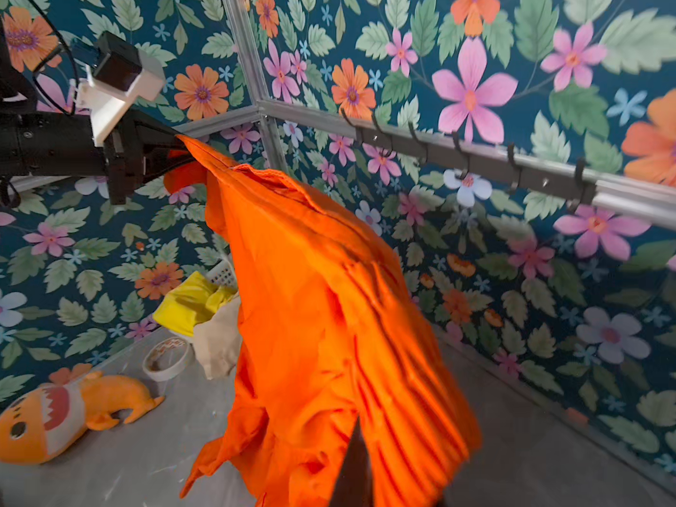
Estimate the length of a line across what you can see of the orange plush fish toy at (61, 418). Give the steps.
Actual size ≈ 11.0 cm
Endpoints: (46, 383), (72, 442)
Size in the image = sqrt((72 - 46)^2 + (442 - 383)^2) = 64 px
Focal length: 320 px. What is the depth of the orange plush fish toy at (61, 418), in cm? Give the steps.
Depth = focal length * actual size / size in the image = 320 * 11.0 / 64 = 55.0 cm
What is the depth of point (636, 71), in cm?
31.8
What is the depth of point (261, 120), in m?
0.852
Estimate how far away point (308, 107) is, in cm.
72.4
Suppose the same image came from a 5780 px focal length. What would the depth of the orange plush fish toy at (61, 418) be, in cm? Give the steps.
Depth = focal length * actual size / size in the image = 5780 * 11.0 / 64 = 993.4 cm
